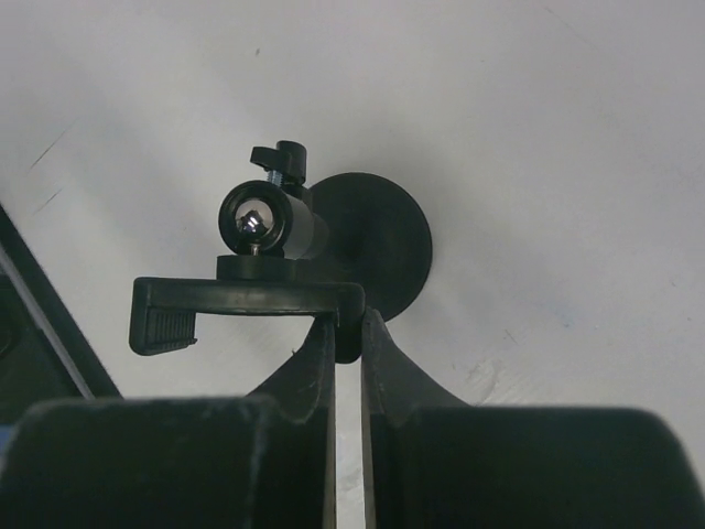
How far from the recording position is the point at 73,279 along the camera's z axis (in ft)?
1.239

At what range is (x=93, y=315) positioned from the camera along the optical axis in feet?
1.211

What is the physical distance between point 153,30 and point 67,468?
17.81 inches

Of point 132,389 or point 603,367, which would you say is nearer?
point 603,367

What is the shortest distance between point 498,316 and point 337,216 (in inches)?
5.30

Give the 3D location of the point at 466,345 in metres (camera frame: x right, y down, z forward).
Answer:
(0.078, 0.052, 0.297)

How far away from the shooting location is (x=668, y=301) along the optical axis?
0.893 feet

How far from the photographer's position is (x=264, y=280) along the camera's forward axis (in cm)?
14.0

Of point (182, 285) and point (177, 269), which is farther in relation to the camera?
point (177, 269)

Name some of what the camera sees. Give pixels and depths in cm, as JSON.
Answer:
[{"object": "small black phone stand", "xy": [275, 227], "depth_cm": 14.7}]

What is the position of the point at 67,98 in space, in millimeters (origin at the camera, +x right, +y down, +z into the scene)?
(-269, -161, 400)

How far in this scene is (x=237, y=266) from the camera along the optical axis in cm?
14.0

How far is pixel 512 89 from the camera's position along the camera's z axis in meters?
0.308

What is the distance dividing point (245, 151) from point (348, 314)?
257 mm

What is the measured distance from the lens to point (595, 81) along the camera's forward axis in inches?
11.65

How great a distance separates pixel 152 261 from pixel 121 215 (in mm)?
54

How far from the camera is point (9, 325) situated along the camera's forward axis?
14.82 inches

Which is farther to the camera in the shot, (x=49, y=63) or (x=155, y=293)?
(x=49, y=63)
